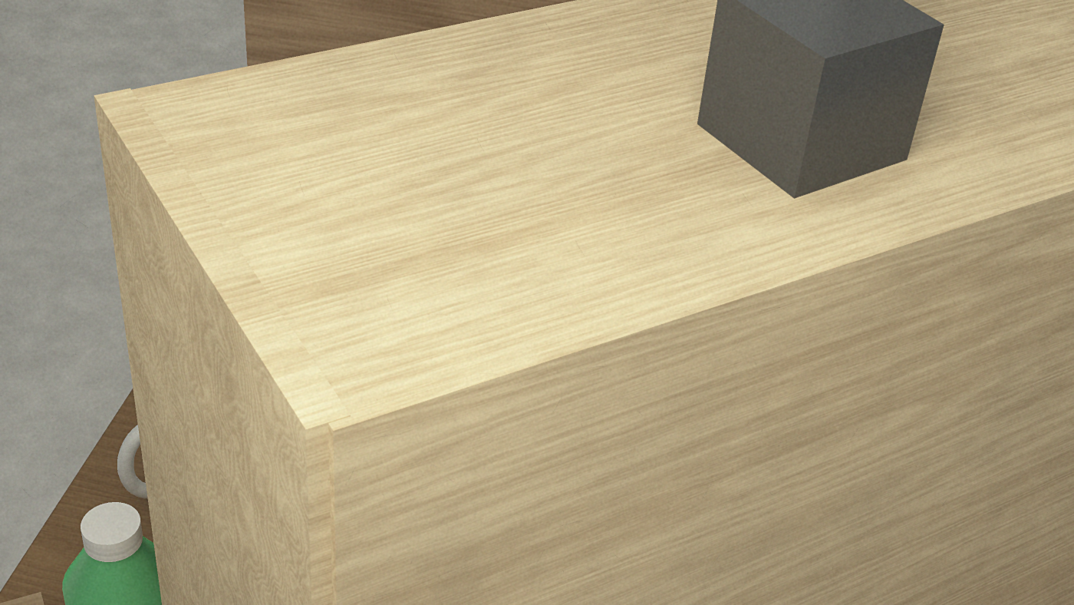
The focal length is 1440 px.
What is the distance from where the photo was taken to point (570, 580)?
539mm

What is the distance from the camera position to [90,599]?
75.4 cm

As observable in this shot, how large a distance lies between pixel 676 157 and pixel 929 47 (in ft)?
0.335

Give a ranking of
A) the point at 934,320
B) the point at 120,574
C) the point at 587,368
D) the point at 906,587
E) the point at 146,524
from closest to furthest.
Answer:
1. the point at 587,368
2. the point at 934,320
3. the point at 906,587
4. the point at 120,574
5. the point at 146,524

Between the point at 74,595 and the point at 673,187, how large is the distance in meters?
0.415

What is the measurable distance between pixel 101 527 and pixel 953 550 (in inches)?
16.88

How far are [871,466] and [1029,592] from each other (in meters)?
0.228

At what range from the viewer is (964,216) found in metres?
0.542

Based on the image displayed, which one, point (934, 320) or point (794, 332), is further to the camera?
point (934, 320)

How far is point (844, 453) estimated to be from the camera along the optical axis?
58.9cm

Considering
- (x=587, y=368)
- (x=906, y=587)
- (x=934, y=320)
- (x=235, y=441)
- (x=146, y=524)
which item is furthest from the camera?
(x=146, y=524)

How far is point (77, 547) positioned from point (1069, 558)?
0.598 metres

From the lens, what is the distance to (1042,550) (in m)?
0.752

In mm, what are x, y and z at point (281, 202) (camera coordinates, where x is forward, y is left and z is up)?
(517, 91, 36)

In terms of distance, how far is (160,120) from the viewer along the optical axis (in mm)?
554

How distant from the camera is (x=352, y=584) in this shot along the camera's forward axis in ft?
1.555

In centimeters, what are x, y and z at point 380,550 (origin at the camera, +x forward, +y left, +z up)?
(47.1, 5.1, -8.1)

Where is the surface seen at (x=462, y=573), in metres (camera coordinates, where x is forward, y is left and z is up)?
(0.502, 0.026, -0.094)

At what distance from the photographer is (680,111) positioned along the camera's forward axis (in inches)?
23.13

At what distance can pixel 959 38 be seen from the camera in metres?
0.657

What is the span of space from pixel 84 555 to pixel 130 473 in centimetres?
15.0

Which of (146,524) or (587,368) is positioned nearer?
(587,368)

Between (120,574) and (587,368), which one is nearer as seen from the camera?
(587,368)
